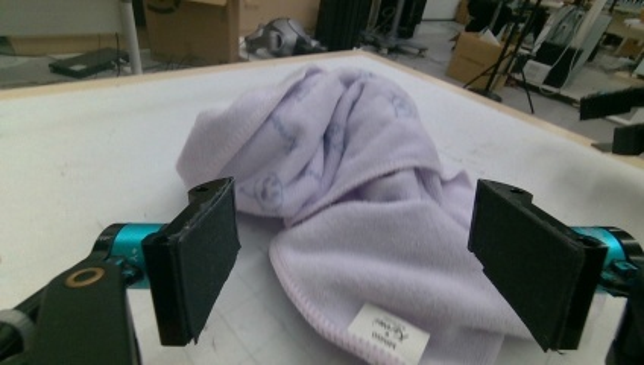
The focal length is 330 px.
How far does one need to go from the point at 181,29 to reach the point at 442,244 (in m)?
2.31

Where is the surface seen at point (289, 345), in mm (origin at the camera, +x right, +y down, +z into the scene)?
(-15, 74, 149)

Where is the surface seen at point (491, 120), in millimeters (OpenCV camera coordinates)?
(217, -79, 421)

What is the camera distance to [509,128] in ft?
1.34

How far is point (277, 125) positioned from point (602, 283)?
0.494ft

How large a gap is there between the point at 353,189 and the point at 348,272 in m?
0.05

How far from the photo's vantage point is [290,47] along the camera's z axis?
233.5cm

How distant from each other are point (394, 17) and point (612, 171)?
3597mm

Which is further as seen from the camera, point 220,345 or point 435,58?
point 435,58

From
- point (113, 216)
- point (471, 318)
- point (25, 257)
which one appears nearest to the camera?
point (471, 318)

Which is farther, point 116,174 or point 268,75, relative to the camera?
point 268,75

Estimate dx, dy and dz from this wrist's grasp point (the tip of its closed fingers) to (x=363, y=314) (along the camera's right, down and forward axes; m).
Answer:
(0.008, 0.048, 0.026)

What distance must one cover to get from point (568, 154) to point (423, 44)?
3.67 meters

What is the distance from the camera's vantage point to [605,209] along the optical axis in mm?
289

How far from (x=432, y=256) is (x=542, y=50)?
11.104ft

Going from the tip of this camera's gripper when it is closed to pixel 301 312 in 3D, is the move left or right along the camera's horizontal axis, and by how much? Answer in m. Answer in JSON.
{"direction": "left", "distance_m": 0.019}

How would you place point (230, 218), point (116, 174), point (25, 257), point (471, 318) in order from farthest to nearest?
point (116, 174) > point (25, 257) > point (471, 318) > point (230, 218)

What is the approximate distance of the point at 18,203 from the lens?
191mm

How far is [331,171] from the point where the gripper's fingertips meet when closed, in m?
0.08

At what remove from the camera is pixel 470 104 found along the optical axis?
46.5 cm

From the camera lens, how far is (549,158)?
35.6 cm

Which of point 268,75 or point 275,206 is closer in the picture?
point 275,206

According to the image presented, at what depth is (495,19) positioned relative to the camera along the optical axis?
2970mm

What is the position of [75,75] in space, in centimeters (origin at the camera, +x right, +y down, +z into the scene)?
(-135.0, -58.5, 178.3)

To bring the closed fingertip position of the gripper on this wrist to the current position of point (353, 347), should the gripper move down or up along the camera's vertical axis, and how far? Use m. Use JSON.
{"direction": "down", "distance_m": 0.057}

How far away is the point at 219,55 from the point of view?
84.06 inches

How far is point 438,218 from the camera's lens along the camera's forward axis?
0.523 feet
